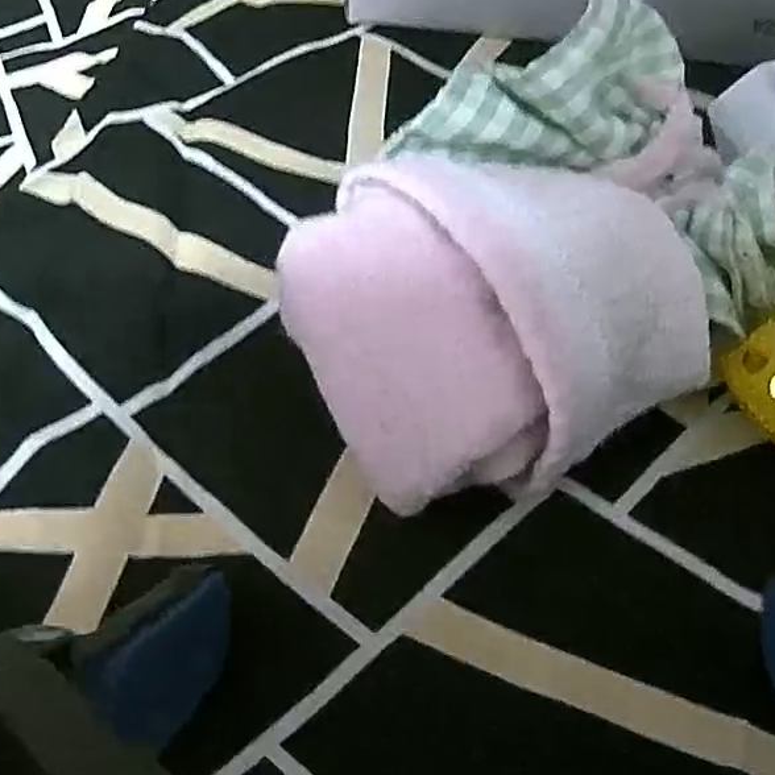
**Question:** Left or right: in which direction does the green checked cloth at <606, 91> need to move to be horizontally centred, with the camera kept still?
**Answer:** Left.

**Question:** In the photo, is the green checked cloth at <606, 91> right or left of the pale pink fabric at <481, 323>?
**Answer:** Right.

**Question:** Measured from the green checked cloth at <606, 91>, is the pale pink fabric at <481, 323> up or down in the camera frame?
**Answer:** Down.

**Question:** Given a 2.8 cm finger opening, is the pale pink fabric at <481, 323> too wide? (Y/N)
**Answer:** Y.

